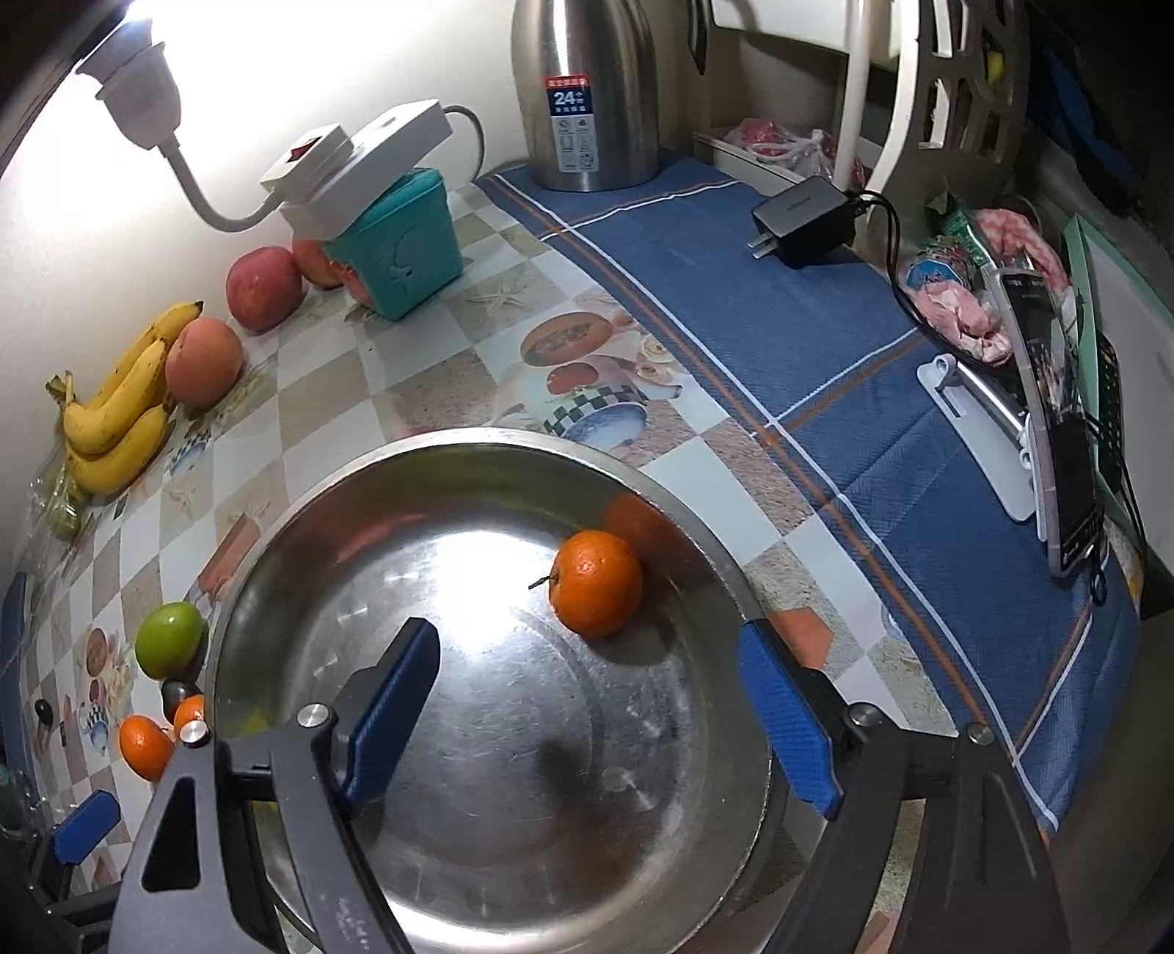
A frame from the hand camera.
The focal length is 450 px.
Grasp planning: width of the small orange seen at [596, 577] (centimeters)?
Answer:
approximately 3.2 centimeters
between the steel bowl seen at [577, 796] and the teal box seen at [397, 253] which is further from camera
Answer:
the teal box
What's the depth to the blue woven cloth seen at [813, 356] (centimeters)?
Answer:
approximately 22.2 centimeters
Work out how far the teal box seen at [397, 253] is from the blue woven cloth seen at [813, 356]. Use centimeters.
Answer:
approximately 25.7 centimeters
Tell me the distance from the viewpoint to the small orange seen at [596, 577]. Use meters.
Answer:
approximately 0.147 meters
